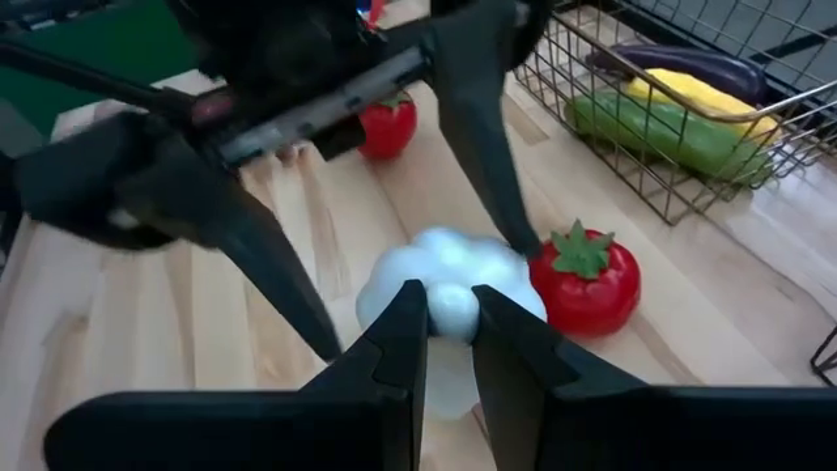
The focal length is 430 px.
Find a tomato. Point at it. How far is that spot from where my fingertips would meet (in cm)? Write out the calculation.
Where the fingertips would meet: pixel (456, 304), depth ≈ 10.9 cm
Tomato: pixel (585, 268), depth ≈ 24.2 cm
Ahead = object depth − fingertip depth = 24.2 − 10.9 = 13.3 cm
Right of the fingertips ≈ 8.6 cm
Down from the fingertips ≈ 0.3 cm
Straight-line distance = √(ahead² + right² + down²) = √(13.3² + 8.6² + 0.3²) = 15.8 cm
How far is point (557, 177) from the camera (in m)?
0.38
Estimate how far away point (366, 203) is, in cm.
39.2
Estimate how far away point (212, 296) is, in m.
0.35
